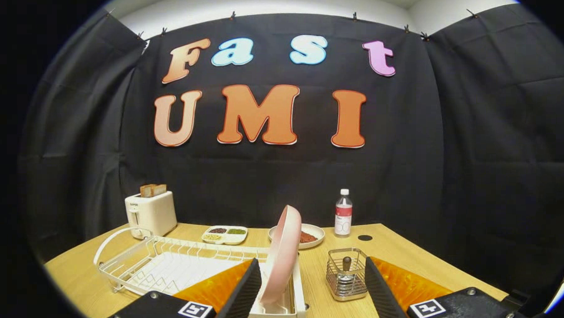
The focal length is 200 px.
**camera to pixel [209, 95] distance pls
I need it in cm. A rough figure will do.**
87 cm

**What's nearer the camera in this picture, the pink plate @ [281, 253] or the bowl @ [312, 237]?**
The pink plate

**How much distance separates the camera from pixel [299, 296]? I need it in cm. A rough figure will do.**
21 cm

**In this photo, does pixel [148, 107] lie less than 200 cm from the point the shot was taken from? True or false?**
True

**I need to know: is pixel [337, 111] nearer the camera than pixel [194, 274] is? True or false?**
False

